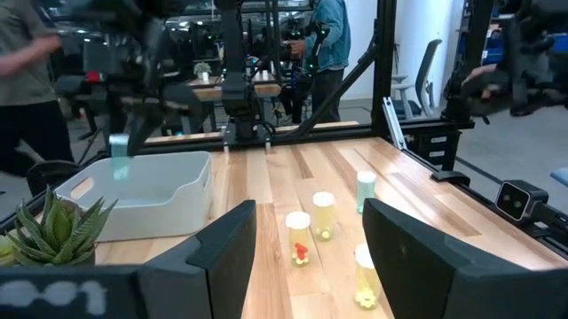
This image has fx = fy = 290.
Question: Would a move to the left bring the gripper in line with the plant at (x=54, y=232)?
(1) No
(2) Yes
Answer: 2

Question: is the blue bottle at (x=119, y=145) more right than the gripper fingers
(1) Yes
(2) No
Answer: 2

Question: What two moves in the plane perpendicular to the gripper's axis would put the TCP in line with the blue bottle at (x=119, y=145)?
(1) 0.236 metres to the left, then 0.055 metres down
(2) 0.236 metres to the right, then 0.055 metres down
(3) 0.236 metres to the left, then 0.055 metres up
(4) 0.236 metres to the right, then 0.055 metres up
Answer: 1

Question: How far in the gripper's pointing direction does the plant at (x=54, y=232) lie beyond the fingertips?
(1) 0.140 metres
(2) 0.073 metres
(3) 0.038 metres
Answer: 1

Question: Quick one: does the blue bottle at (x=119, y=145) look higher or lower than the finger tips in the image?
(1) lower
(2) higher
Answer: 2

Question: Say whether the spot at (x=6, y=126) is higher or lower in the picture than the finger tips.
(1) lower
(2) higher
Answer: 2

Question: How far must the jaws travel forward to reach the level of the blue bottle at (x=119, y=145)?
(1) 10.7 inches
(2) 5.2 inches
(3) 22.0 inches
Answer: 1

